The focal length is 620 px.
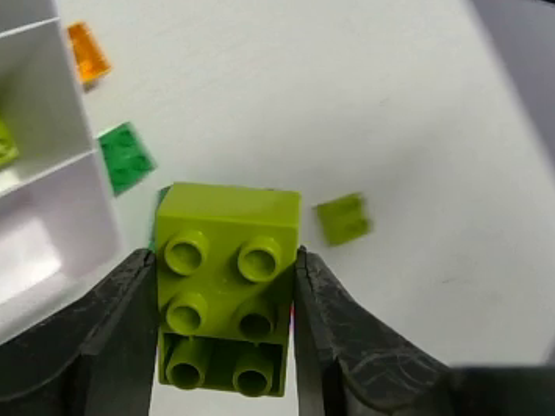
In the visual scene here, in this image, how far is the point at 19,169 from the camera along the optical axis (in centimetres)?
31.2

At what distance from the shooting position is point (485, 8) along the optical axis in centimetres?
67.4

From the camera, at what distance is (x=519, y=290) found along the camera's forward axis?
595 mm

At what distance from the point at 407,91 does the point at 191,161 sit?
0.236m

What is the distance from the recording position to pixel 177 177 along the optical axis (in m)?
0.383

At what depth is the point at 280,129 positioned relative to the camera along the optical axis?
0.442 m

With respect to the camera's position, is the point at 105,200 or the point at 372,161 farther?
the point at 372,161

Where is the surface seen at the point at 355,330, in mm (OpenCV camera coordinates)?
(12, 19, 95)

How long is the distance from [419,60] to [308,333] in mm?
501

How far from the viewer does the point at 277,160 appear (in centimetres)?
43.6

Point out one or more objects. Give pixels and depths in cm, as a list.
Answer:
- lime brick [227, 308]: 13.9 cm

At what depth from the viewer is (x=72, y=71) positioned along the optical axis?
23.8 cm

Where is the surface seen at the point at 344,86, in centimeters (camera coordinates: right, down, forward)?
(5.3, -9.7, 49.2)

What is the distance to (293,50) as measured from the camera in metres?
0.463

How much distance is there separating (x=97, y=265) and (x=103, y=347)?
200mm

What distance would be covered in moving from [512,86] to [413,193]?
0.892 feet

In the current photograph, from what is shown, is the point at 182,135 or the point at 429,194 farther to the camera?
the point at 429,194

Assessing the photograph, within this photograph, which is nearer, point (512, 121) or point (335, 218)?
point (335, 218)
